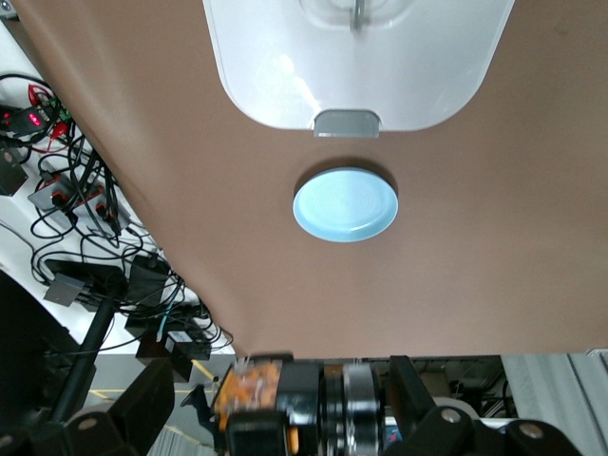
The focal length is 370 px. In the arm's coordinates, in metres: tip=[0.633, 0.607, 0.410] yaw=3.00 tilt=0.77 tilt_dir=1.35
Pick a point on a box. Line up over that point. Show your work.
Box: pixel (286, 77)
Spot straight below the gripper: (311, 73)
Offset right in the image: about -0.023 m
Offset up in the image: about -0.004 m
Image right, in the arm's axes = (cos(yaw), sin(yaw)) = (cos(3.00), sin(3.00)) = (-0.990, 0.141)
Image up, in the arm's axes = (-sin(yaw), cos(yaw)) = (-0.141, -0.990)
Move = offset right * image right + offset up * image up = -0.023 * (-0.990, 0.141) + (-0.004) * (-0.141, -0.990) = (0.023, 0.001) m
Target = tip + move = (0.633, 0.607) + (0.023, 0.001) = (0.656, 0.608) m
Distance to move = sqrt(0.023^2 + 0.001^2) = 0.023 m
Lined up before moving (within 0.02 m)? 0.023 >= 0.02, so no
